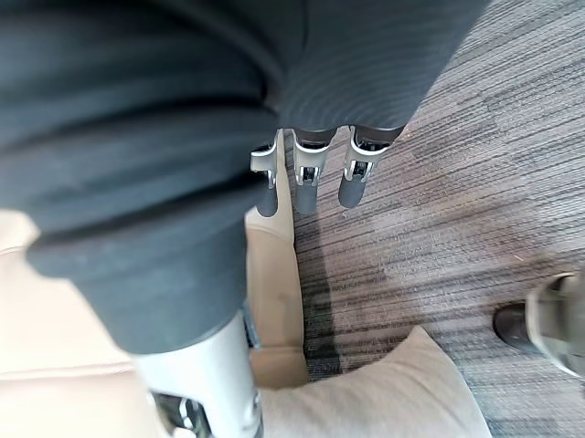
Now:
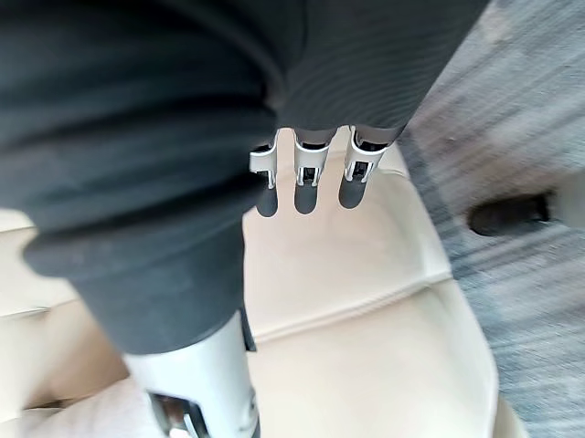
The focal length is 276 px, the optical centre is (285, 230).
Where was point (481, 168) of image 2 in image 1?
[366, 244]
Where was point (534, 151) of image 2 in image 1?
[412, 240]
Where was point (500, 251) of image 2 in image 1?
[367, 334]
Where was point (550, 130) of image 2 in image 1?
[429, 223]
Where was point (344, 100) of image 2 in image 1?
on the gripper
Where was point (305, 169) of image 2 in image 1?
on the gripper
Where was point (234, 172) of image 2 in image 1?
on the gripper
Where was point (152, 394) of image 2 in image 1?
on the gripper
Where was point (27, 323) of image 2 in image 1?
out of view
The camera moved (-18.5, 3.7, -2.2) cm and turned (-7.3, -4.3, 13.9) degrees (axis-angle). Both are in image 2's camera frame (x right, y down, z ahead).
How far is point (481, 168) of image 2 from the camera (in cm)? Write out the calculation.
In image 1: (366, 244)
Lens distortion: small
With the camera's turn undone = (366, 244) rotated by (7.3, 4.3, -13.9) degrees = (386, 186)
Shift in x = 386 − 481 = -95 px
Pixels from centre = 386 − 285 = 101 px
Depth = (focal length × move right − pixels from centre × move ahead) / shift = (276 × (-18.5) − 101 × (-2.2)) / (-95) = (-5106 − (-222.2)) / (-95) = -4883.8 / (-95) = 51.4 cm
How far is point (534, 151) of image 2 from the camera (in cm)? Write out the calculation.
In image 1: (412, 240)
Lens distortion: small
With the camera's turn undone = (412, 240) rotated by (7.3, 4.3, -13.9) degrees = (434, 170)
Shift in x = 434 − 534 = -100 px
Pixels from centre = 434 − 285 = 149 px
Depth = (focal length × move right − pixels from centre × move ahead) / shift = (276 × (-18.5) − 149 × (-2.2)) / (-100) = (-5106 − (-327.8)) / (-100) = -4778.2 / (-100) = 47.8 cm
